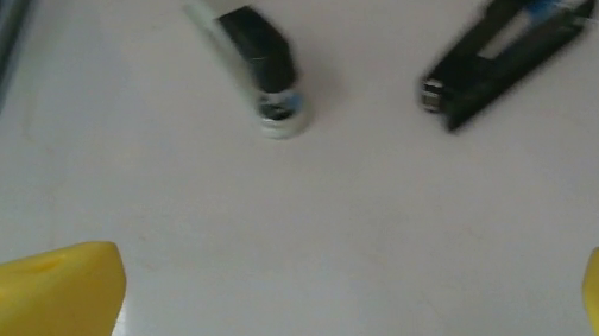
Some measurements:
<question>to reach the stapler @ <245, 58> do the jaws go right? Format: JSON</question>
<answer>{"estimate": false}</answer>
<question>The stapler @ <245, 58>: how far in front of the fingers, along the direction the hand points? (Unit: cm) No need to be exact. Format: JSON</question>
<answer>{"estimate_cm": 18}</answer>
